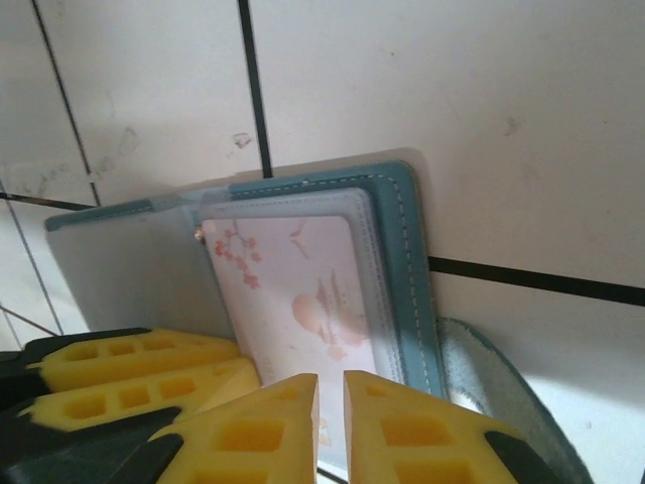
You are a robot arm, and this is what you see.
range to the pale flower-printed card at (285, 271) from gripper tips: 37mm
